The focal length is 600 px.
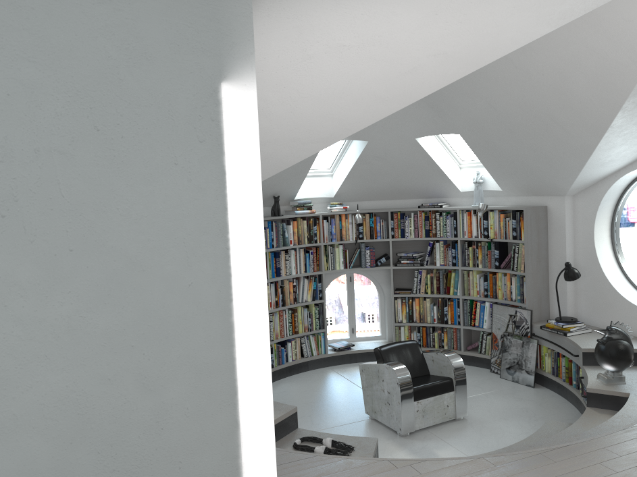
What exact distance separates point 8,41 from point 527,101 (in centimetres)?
432

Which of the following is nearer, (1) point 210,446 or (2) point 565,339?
(1) point 210,446

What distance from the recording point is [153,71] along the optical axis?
95.9 inches

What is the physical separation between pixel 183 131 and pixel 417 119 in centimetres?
455

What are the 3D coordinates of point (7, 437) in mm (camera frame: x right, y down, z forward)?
(-1193, 762, 2319)

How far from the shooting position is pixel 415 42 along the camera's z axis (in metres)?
3.23

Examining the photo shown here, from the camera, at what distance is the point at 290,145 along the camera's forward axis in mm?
4129

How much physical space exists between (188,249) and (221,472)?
1.00m

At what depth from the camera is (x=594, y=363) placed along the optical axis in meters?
5.96

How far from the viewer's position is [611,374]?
17.9 ft

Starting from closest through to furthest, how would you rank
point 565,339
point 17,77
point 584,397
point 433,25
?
1. point 17,77
2. point 433,25
3. point 584,397
4. point 565,339

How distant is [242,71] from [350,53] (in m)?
0.85

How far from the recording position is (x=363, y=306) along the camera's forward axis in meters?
35.1

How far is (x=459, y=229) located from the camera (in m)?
7.68

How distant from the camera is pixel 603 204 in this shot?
658cm

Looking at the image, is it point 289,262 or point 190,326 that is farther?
point 289,262

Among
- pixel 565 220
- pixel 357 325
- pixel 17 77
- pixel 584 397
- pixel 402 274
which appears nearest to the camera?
pixel 17 77

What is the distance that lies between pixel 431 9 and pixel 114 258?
1.94 metres

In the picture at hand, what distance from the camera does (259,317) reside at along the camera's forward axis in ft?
8.83

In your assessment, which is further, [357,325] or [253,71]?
[357,325]

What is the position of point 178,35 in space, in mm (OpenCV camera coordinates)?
(-582, -847, 2469)

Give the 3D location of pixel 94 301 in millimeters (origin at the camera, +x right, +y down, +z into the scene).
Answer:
(-896, 251, 2410)

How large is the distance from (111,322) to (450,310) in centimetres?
607
